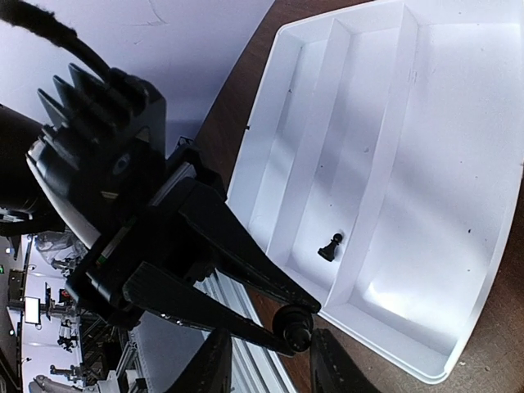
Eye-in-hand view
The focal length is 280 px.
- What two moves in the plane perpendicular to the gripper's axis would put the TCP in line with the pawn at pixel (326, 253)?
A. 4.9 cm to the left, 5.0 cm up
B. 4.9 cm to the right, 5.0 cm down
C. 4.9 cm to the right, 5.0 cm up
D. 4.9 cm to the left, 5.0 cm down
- B
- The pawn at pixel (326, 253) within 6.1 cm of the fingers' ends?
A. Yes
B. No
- B
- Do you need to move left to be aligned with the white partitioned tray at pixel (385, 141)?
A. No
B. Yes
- A
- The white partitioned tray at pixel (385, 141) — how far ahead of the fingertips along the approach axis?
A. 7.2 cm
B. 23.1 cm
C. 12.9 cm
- C
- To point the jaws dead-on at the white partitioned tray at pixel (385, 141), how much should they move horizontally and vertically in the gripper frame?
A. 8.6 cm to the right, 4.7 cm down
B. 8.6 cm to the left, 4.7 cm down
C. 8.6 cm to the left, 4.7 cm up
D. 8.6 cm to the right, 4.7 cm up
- D
